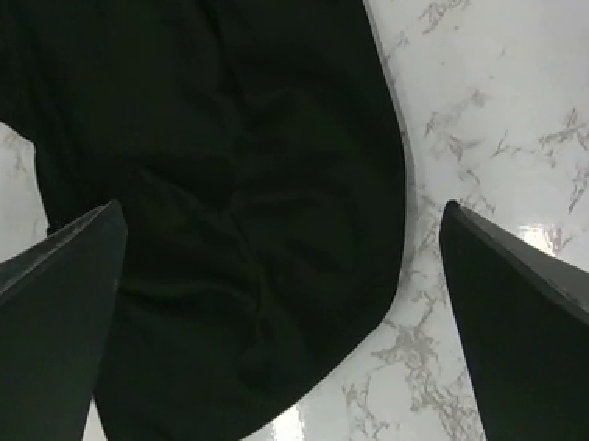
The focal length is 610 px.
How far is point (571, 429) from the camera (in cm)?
8.3
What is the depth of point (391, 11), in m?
0.348
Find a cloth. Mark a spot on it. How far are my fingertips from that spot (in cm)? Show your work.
Where the fingertips would meet: at (279, 222), depth ~ 14.9 cm
Cloth: at (183, 74), depth ~ 35.6 cm
Ahead = object depth - fingertip depth = 35.6 - 14.9 = 20.7 cm
Right of the fingertips ~ -5.9 cm
Down from the fingertips ~ -5.8 cm
Total distance = sqrt(ahead**2 + right**2 + down**2) = sqrt(20.7**2 + (-5.9)**2 + (-5.8)**2) = 22.3 cm
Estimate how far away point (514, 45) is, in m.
0.328
